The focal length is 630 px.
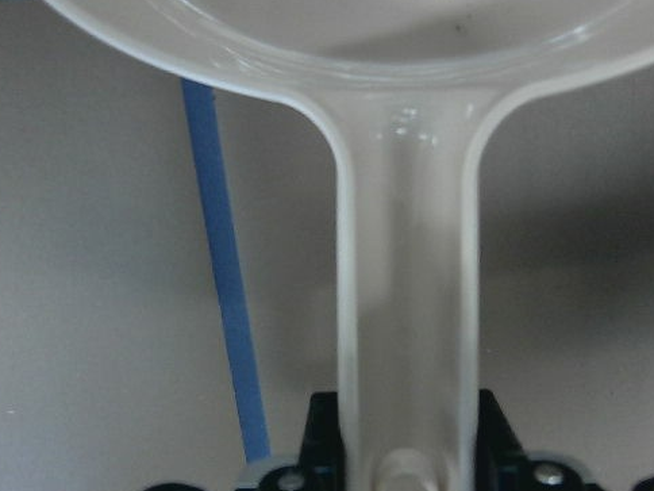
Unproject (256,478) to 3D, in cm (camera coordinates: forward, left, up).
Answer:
(10.9, 1.2, -4.0)

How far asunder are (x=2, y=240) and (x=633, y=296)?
0.748 feet

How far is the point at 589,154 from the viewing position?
21.6 centimetres

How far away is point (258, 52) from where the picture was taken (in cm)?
17.2

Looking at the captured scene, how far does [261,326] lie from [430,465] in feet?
0.341

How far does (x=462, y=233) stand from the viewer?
0.469 feet

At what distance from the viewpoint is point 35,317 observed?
0.772ft

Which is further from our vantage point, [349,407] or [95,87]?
[95,87]

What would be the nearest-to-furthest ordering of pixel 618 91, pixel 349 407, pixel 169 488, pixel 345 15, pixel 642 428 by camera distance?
pixel 169 488, pixel 349 407, pixel 345 15, pixel 618 91, pixel 642 428

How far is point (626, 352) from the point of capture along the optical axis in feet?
0.755

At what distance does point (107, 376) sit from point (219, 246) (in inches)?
2.62

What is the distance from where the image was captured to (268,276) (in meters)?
0.229

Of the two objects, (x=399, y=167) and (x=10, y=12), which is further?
(x=10, y=12)

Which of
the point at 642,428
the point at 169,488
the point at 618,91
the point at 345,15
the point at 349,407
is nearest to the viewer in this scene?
the point at 169,488

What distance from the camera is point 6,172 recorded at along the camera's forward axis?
22.5 centimetres

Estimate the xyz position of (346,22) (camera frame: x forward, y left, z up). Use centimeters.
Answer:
(17.7, -0.6, 6.1)

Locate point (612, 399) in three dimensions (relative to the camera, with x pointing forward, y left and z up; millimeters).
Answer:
(234, -109, -59)

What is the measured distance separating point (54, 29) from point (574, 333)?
0.209m

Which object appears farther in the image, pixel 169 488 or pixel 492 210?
pixel 492 210

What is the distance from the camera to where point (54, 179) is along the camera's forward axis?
22.5 centimetres

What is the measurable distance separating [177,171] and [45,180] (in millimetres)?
46

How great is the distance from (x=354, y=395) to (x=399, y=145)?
0.058 m

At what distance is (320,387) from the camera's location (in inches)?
9.35
